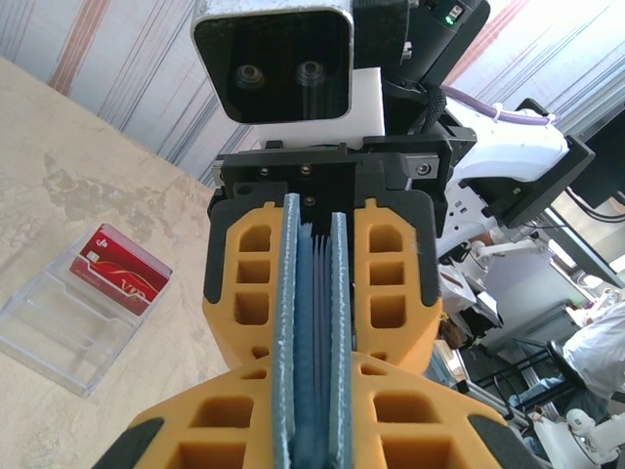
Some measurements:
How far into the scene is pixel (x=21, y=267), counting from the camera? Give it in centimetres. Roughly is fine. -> 39
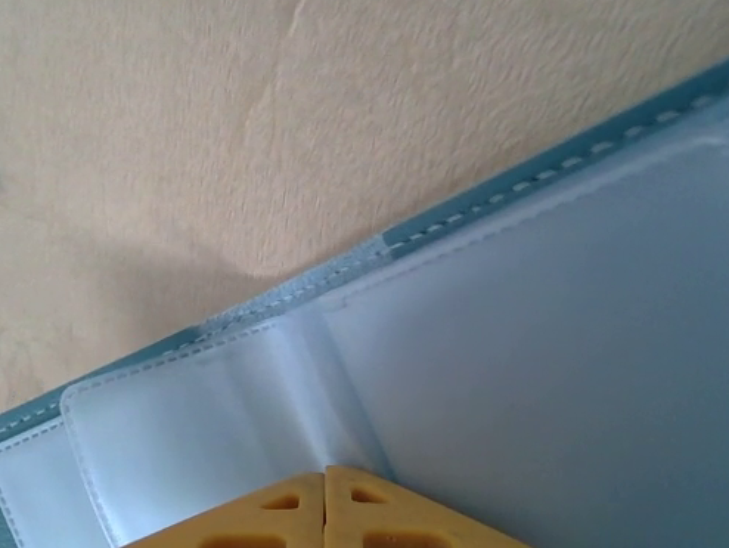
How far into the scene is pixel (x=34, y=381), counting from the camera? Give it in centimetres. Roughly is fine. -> 17
